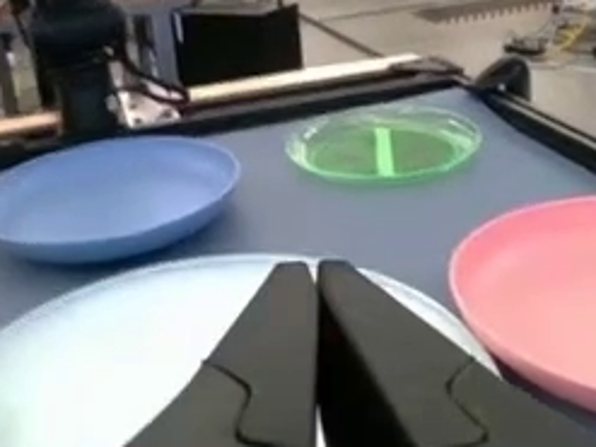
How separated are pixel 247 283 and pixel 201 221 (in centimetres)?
9.4

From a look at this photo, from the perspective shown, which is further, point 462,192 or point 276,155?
point 276,155

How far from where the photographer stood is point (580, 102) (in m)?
3.388

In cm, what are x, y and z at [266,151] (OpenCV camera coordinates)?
(-2.9, -6.5, 70.0)

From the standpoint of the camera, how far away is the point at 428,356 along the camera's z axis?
3.08 inches

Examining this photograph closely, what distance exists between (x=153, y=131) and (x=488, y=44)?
2998 millimetres

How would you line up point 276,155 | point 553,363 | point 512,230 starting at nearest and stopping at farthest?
point 553,363
point 512,230
point 276,155

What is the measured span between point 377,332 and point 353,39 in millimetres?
3733

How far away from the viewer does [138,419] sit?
1.192 feet

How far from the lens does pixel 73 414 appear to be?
1.205 ft

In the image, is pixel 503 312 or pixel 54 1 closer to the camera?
pixel 503 312

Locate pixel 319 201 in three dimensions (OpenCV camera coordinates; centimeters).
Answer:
(1.5, -1.7, 58.6)

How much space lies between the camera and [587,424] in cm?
35.0

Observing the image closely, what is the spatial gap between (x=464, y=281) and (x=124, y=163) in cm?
35.9

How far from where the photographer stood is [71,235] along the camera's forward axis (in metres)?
0.564

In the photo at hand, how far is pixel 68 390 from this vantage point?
1.257ft

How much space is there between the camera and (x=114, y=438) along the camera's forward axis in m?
0.351

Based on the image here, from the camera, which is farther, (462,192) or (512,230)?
(462,192)

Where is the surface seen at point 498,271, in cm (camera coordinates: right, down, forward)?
(11.0, 2.6, 45.0)

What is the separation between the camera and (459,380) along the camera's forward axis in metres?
0.073

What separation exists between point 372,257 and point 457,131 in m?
0.225

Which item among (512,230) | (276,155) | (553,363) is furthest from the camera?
(276,155)

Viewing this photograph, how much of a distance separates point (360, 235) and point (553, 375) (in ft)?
0.665
